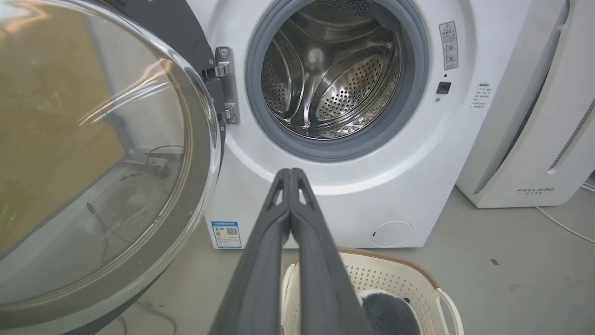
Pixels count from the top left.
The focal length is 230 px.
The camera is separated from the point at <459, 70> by 40.1 centimeters.
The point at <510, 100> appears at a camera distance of 65.0 centimeters.
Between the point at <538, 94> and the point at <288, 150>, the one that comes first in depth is the point at <288, 150>.
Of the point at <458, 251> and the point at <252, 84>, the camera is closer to the point at <252, 84>.
